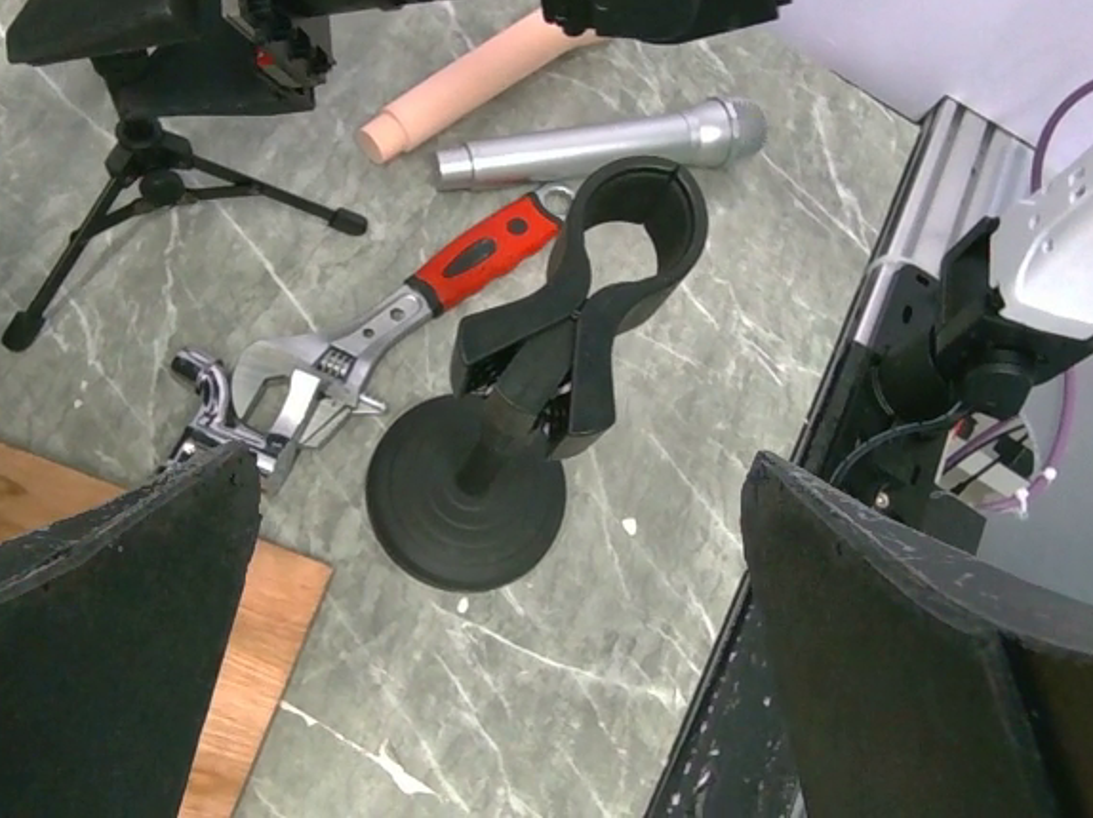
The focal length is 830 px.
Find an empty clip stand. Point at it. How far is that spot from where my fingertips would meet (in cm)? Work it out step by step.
Where the fingertips would meet: at (499, 463), depth ≈ 14.9 cm
Empty clip stand: at (528, 400), depth ≈ 23.7 cm
Forward = object depth - fingertip depth = 23.7 - 14.9 = 8.8 cm
Right of the fingertips ≈ 0.5 cm
Down from the fingertips ≈ -0.8 cm
Distance = √(forward² + right² + down²) = √(8.8² + 0.5² + (-0.8)²) = 8.9 cm
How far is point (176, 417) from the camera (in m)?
0.436
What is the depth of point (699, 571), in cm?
47.4
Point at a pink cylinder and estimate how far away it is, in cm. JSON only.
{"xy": [463, 86], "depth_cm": 53.8}
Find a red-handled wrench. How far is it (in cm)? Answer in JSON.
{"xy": [374, 331], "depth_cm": 47.1}
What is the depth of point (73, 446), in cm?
41.8
